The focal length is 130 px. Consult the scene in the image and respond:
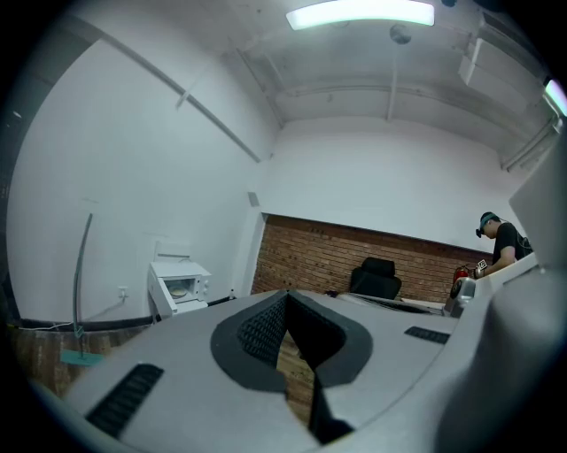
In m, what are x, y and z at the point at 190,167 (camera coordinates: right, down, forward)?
(-0.866, -0.519, 1.011)

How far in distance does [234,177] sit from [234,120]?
65.8 cm

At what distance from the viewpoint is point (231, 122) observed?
1.202 meters

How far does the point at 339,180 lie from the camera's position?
1483mm

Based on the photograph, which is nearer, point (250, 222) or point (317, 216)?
point (317, 216)

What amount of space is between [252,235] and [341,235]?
1.137 meters

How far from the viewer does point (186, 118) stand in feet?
2.730

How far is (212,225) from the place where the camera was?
1348mm

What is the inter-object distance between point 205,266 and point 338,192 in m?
1.730

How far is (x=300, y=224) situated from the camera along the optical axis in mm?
1752

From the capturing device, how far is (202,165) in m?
1.114

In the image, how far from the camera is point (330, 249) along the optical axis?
60.66 inches

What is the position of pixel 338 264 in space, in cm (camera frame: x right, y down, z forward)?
(62.2, 46.2, 147.0)

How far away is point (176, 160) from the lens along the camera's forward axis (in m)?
0.888

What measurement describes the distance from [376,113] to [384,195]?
129.5 cm

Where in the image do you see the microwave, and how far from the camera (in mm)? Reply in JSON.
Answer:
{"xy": [182, 284], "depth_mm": 968}

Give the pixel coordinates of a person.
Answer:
(502,245)

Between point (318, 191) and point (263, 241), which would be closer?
point (318, 191)

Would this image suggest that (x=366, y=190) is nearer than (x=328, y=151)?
Yes
